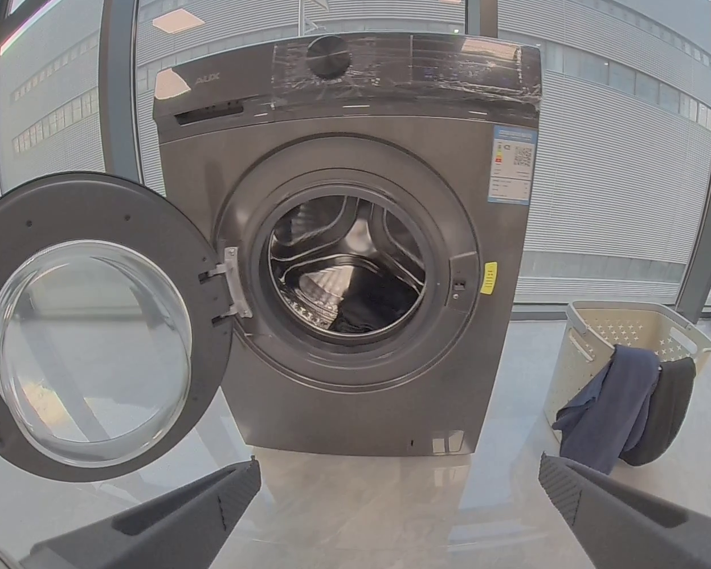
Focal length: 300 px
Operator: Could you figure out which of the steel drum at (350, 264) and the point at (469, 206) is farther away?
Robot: steel drum at (350, 264)
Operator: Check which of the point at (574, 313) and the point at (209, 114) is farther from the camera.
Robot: point at (574, 313)
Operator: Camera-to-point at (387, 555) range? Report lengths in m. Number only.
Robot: 0.433
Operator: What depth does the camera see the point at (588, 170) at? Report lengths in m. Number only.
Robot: 1.030
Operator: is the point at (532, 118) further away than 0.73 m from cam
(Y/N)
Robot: N
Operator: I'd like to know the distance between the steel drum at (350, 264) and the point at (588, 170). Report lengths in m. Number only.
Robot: 1.150
